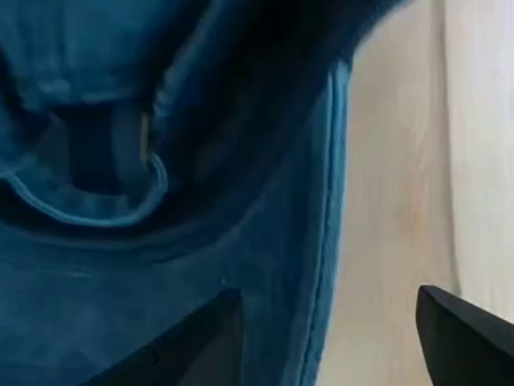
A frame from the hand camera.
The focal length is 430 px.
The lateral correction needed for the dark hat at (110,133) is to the left.
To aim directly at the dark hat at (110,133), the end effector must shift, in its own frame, up.
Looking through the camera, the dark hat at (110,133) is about 0.140 m away.
